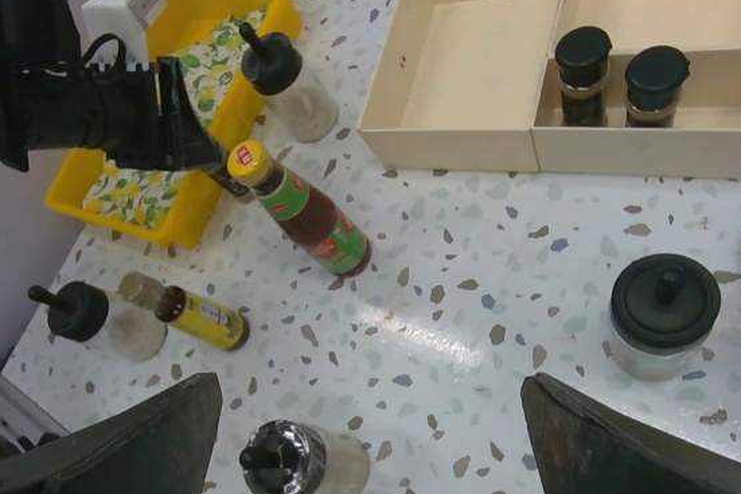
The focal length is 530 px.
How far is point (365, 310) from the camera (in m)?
0.536
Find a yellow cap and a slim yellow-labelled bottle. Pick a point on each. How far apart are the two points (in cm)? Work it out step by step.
Yellow cap: pixel (250, 160), depth ≈ 39.2 cm
Slim yellow-labelled bottle: pixel (197, 315), depth ≈ 50.8 cm
Offset across the image ≈ 13.9 cm
Depth offset = 50.8 − 39.2 = 11.6 cm
Distance = √(offset across the image² + depth offset²) = √(13.9² + 11.6²) = 18.1 cm
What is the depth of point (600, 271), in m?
0.458
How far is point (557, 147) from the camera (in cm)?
45.9
